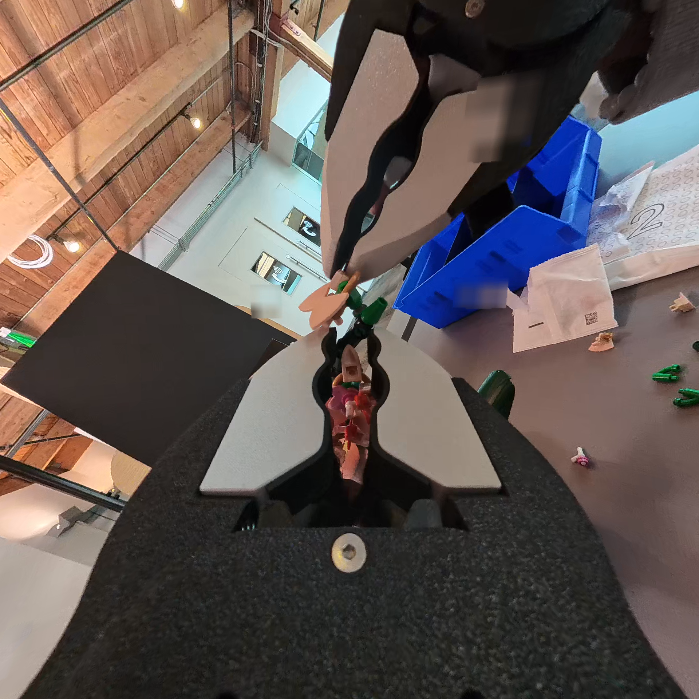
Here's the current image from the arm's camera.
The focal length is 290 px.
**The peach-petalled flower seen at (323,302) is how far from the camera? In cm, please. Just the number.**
12.3

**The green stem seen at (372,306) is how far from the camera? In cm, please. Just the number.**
11.9

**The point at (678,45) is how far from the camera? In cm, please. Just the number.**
13.8

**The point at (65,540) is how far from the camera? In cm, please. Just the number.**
381.6

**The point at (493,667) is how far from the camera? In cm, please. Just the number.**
3.8

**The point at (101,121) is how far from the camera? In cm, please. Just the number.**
275.6

